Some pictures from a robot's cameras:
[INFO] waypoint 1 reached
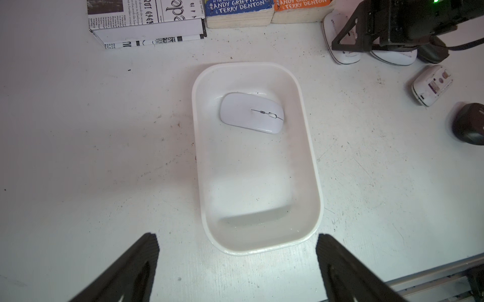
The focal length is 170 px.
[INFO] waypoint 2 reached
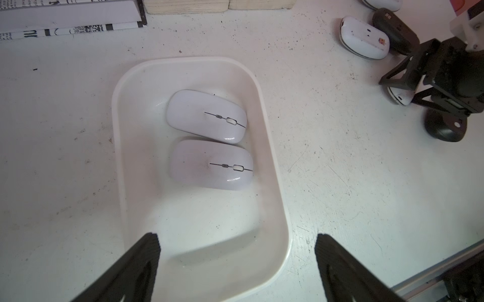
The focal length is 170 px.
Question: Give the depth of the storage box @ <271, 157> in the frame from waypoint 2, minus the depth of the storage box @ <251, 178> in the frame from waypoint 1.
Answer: -88 millimetres.

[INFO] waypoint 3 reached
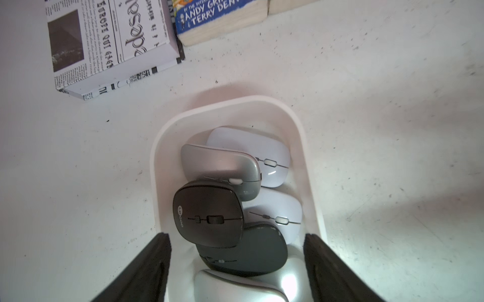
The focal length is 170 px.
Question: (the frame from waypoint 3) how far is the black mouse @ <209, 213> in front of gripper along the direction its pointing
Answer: 56 millimetres.

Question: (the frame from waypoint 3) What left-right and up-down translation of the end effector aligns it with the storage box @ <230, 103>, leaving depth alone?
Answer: Left 13 millimetres, up 48 millimetres.

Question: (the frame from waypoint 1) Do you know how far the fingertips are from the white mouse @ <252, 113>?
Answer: 213 millimetres.

